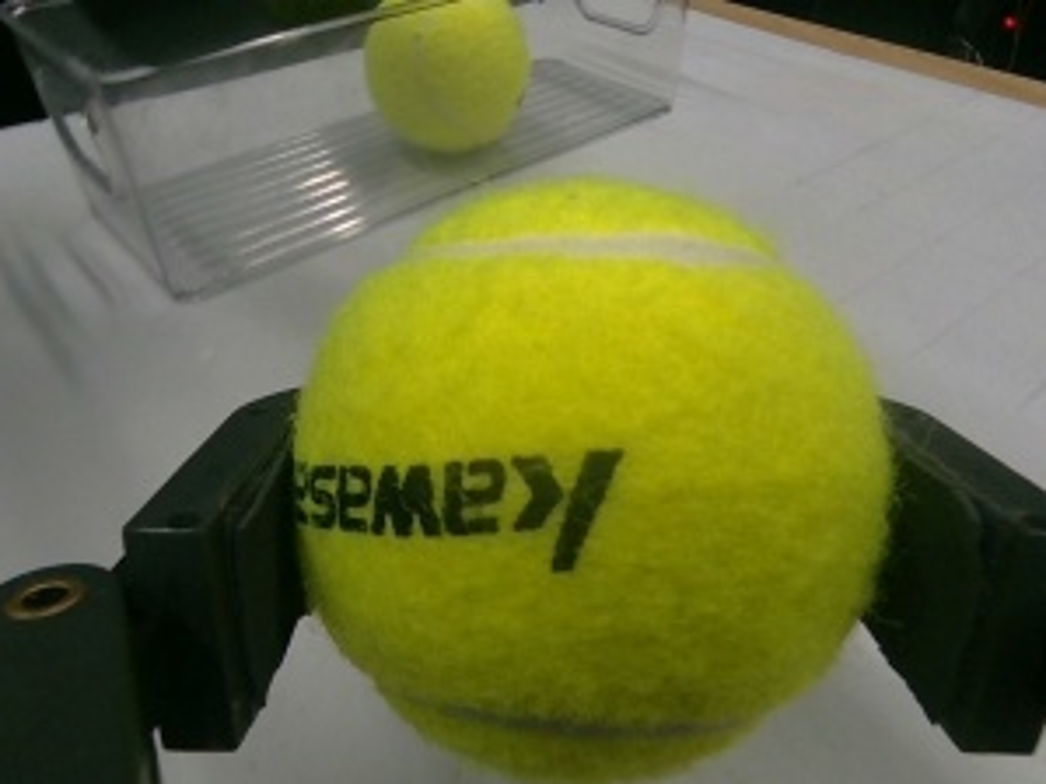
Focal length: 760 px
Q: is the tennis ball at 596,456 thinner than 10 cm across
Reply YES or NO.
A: YES
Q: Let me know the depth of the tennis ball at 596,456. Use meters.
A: approximately 0.05 m
